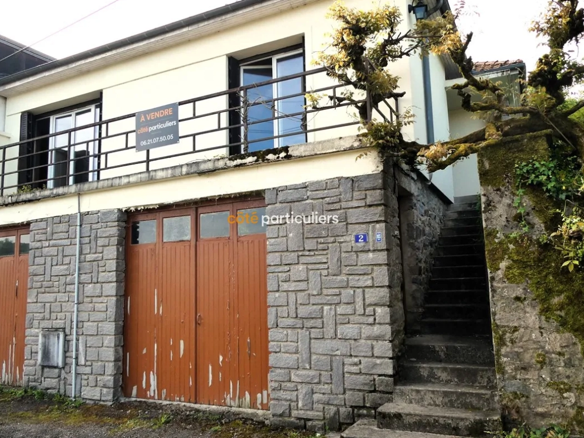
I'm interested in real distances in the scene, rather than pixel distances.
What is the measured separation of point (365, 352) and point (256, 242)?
1895 millimetres

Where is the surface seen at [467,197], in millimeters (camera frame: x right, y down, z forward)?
(3752, -466, 9964)

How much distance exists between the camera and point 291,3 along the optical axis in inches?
271

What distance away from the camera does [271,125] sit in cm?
714

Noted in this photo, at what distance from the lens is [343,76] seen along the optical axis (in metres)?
5.15

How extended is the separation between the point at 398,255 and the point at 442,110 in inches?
177

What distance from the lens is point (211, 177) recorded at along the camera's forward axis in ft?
19.8

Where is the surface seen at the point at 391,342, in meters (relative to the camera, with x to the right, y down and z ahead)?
(1.03, 1.27, 4.79)

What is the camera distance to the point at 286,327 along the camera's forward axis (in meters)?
5.27

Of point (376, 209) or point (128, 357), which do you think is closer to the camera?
point (376, 209)

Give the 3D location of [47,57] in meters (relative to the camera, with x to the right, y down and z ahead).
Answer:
(-6.01, -3.96, 11.22)

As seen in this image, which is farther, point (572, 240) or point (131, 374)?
point (131, 374)

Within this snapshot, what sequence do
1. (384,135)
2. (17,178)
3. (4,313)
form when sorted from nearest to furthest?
(384,135)
(4,313)
(17,178)

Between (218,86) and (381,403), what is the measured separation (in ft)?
17.3

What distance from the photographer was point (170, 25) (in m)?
7.59

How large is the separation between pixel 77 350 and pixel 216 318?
7.58 feet

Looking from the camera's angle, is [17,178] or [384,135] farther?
[17,178]

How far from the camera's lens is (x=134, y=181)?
21.4 ft

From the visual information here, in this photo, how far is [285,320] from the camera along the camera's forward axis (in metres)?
5.28

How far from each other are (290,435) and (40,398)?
13.6 feet

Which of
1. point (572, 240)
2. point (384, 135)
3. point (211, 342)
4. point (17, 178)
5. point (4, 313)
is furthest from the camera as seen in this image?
point (17, 178)

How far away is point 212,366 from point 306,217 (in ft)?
7.65

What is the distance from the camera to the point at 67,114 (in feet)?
30.5
